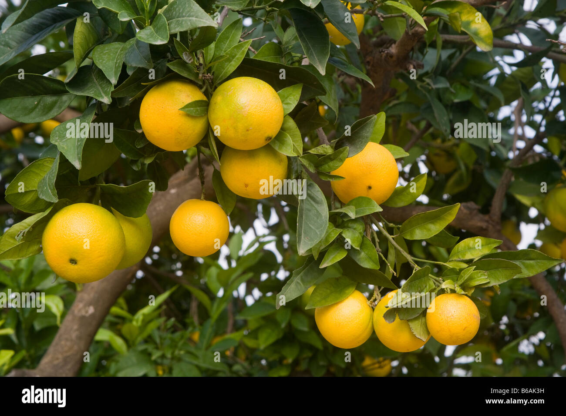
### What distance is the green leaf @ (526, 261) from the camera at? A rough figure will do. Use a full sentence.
The camera's distance to the green leaf @ (526, 261) comes out to 808 millimetres.

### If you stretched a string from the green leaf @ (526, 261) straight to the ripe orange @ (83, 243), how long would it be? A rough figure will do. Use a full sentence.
The green leaf @ (526, 261) and the ripe orange @ (83, 243) sit about 460 millimetres from each other.

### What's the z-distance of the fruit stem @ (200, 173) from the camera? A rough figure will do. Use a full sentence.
The camera's distance to the fruit stem @ (200, 173) comes out to 828 millimetres.

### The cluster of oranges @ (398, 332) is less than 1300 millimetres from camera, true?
yep

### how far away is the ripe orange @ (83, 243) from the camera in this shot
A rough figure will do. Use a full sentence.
The distance from the camera to the ripe orange @ (83, 243) is 735 millimetres.

